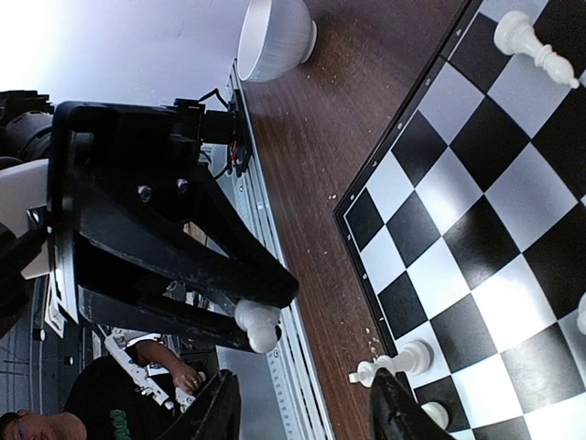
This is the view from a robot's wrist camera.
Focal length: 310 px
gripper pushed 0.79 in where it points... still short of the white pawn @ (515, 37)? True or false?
true

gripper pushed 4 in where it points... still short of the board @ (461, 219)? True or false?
false

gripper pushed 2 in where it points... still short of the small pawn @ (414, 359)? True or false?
false

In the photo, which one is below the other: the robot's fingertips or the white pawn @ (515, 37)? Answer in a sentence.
The robot's fingertips appear below the white pawn @ (515, 37) in the photo.

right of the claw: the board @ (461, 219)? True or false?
true

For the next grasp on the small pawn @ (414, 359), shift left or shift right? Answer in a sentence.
To line up with the small pawn @ (414, 359), the gripper must shift right.

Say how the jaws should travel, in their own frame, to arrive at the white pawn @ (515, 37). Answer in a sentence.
Measured from the fingertips in the gripper's frame, the white pawn @ (515, 37) lies 8.1 cm to the right, 11.6 cm up and 4.2 cm forward.

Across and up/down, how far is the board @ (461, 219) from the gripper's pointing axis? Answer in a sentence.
The in-plane displacement from the gripper axis to the board @ (461, 219) amounts to 7.5 cm to the right and 3.3 cm up.

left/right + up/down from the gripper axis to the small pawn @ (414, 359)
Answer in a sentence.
The sideways and vertical offset from the gripper's axis to the small pawn @ (414, 359) is 5.8 cm to the right and 3.7 cm down.

